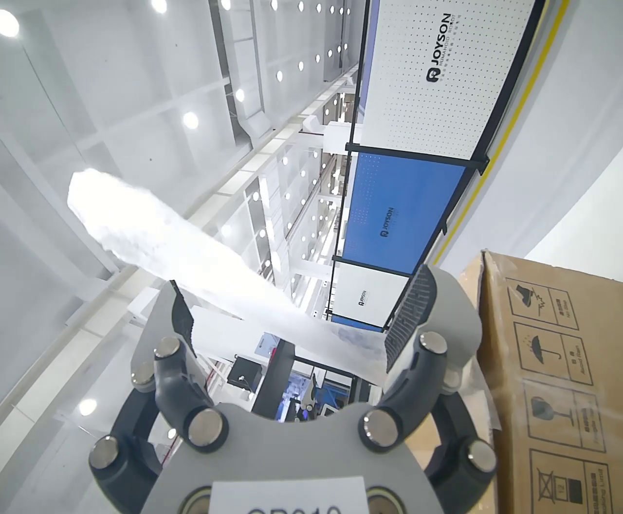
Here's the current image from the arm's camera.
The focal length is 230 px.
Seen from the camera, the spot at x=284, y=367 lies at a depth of 96.3 cm.
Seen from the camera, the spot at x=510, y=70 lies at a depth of 148.6 cm.
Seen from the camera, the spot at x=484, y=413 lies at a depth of 13.1 cm.
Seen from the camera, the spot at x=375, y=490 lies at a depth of 5.0 cm.
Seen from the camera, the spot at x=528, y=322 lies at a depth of 14.7 cm.
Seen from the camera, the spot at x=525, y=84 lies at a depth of 143.9 cm.
